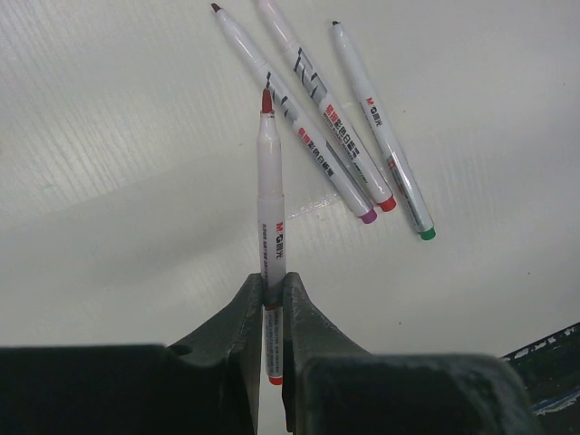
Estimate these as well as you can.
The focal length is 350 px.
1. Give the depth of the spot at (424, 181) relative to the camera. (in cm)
20.5
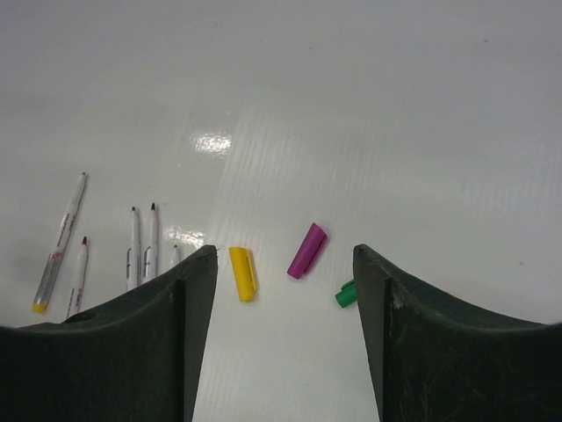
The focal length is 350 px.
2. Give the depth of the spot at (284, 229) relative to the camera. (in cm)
26.5
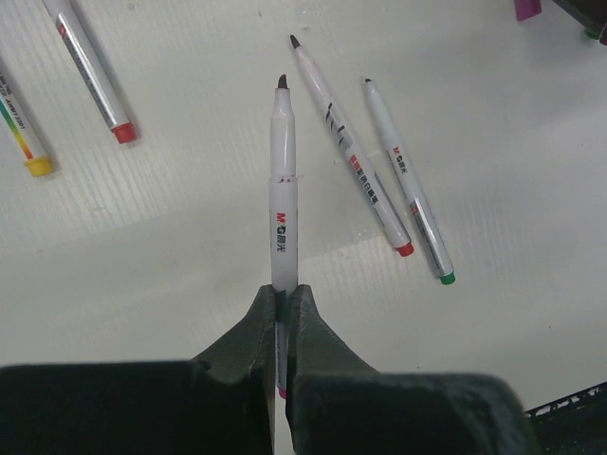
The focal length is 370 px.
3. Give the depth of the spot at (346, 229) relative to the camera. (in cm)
21.4
